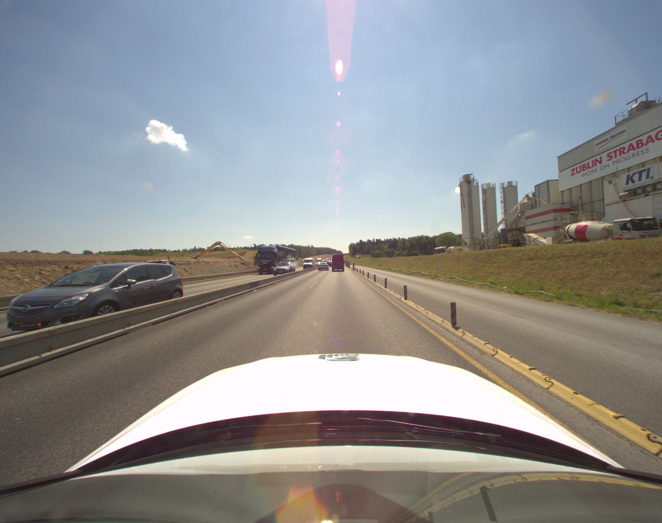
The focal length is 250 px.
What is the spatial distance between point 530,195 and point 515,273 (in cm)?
4330

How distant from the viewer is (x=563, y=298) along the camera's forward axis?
10.0m

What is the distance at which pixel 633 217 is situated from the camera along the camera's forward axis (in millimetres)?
23180

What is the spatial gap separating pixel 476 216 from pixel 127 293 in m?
58.4

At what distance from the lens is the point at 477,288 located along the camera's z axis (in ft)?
45.8

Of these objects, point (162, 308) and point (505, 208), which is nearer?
point (162, 308)

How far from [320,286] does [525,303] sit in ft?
34.0

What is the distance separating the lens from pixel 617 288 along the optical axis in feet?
32.7

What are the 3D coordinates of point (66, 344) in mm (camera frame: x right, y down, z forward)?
(-4647, 1434, 4281)

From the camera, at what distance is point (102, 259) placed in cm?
4322

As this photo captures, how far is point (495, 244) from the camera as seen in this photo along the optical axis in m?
58.4

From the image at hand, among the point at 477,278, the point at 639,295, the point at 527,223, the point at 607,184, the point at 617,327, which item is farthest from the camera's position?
the point at 527,223

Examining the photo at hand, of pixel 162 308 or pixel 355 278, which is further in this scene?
pixel 355 278

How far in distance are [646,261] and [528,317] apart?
889cm

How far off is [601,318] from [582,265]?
880 centimetres

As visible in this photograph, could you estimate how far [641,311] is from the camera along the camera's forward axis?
7.28m

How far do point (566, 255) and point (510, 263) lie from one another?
3852 mm

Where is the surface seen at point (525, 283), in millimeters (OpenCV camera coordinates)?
(11154, 1370, 14536)

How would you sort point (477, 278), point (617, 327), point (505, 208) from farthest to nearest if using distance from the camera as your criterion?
point (505, 208) > point (477, 278) > point (617, 327)

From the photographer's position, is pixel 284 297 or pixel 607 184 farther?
pixel 607 184

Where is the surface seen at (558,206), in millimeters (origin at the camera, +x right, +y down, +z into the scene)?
(33454, -7967, 37133)

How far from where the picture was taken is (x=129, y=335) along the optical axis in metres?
5.35

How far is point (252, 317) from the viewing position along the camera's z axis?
275 inches
